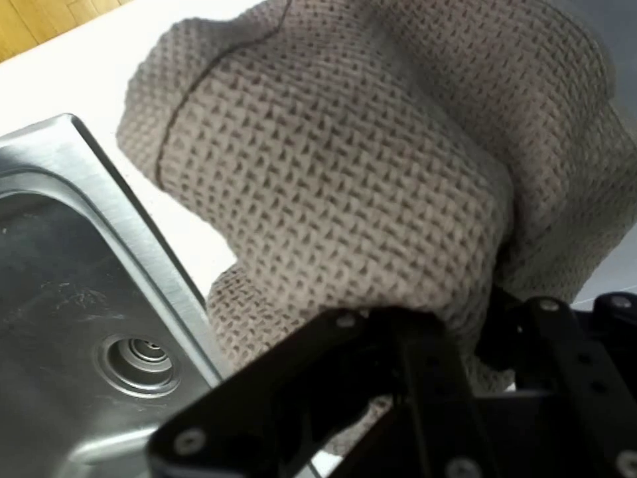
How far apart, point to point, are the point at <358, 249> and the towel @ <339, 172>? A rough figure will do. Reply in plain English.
About 0.02 metres.
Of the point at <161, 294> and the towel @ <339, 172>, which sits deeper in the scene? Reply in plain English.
Looks like the point at <161, 294>.
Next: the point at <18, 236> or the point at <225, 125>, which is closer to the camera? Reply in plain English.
The point at <225, 125>, I think.
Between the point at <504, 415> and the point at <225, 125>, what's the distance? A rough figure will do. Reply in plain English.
~0.09 metres
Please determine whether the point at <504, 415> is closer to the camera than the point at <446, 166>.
Yes.
